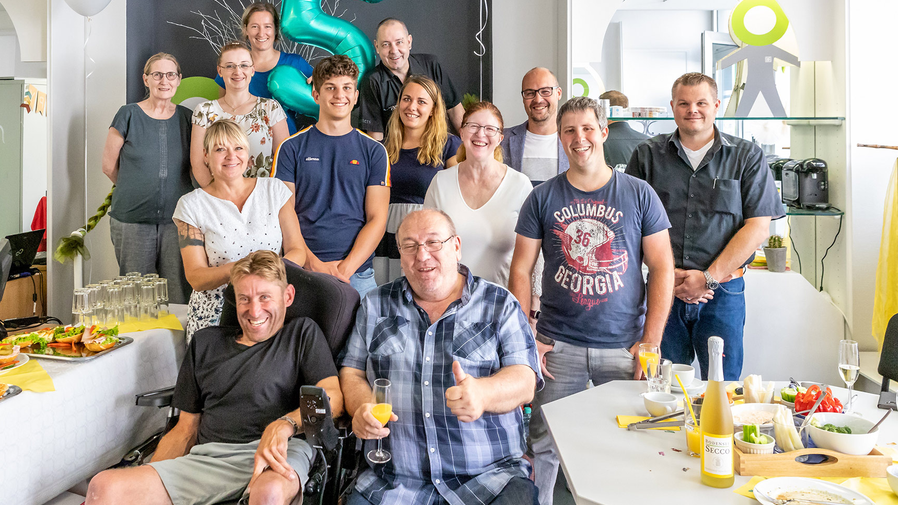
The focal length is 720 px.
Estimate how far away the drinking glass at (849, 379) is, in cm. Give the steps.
Opposite edges: (848, 339), (848, 411)
Actual size ≈ 18.4 cm
Size in the image = 411 - 339 = 72 px
Depth = focal length × actual size / size in the image = 720 × 18.4 / 72 = 184.0 cm
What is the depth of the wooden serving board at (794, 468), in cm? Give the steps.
Opposite edges: (734, 461), (891, 463)
Actual size ≈ 33.3 cm
Size in the image = √((891 - 734)² + (463 - 461)²) = 157 px
Depth = focal length × actual size / size in the image = 720 × 33.3 / 157 = 152.7 cm
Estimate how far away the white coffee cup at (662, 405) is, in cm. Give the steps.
Opposite edges: (643, 400), (679, 400)
Actual size ≈ 9.2 cm
Size in the image = 679 - 643 = 36 px
Depth = focal length × actual size / size in the image = 720 × 9.2 / 36 = 184.0 cm
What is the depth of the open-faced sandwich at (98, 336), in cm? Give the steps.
Opposite edges: (82, 338), (118, 338)
Actual size ≈ 12.3 cm
Size in the image = 118 - 82 = 36 px
Depth = focal length × actual size / size in the image = 720 × 12.3 / 36 = 246.0 cm
